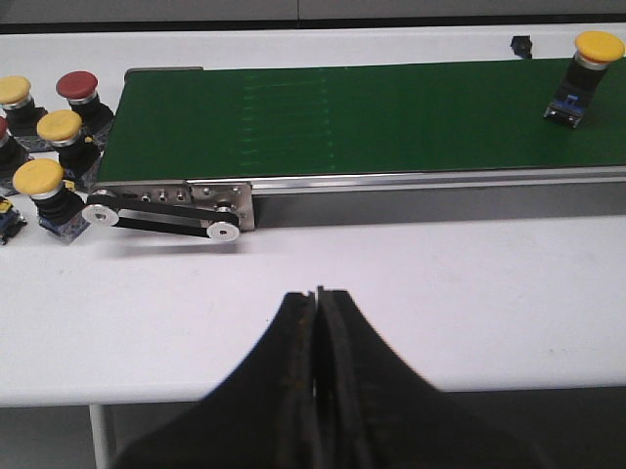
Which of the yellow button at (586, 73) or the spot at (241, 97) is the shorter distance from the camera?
That would be the yellow button at (586, 73).
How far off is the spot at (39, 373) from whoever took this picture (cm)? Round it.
Depth: 37 cm.
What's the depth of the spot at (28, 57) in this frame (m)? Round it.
It's 0.62 m away.
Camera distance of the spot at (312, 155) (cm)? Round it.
42 cm.
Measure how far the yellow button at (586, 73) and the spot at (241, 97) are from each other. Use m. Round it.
Somewhere around 0.30 m.
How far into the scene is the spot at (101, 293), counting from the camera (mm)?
I'd estimate 413 mm.
